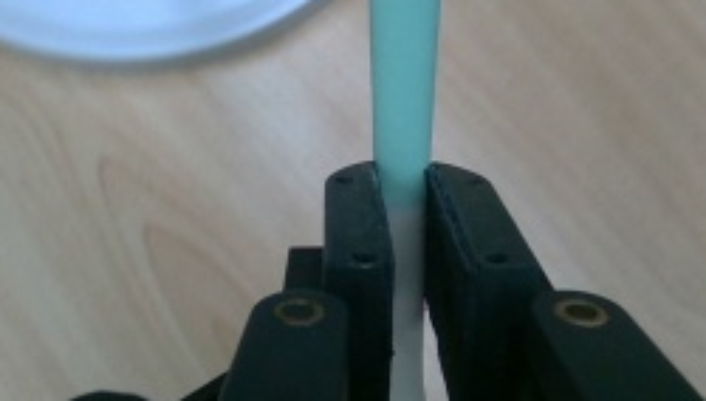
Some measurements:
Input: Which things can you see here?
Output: A black gripper, a long mint-green and whitish object, part of a pale round item, and a wood-grain surface.
Input: At what distance from the camera does the point at (405, 7) appear? (Unit: meters) Tell me briefly.
Output: Somewhere near 0.083 meters.
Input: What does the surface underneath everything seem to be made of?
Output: It looks like light wood or a wood-effect laminate.
Input: From the spot at pixel (430, 210), how far is the point at (405, 7)? (Unit: meters) Tell me briefly.
Output: Just about 0.034 meters.
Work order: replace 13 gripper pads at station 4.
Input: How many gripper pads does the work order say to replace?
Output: 13 gripper pads
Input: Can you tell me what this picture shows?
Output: A black two-fingered gripper is holding a slim mint-green and whitish object above a light wood-grain surface, with the edge of a pale round item at the upper left.
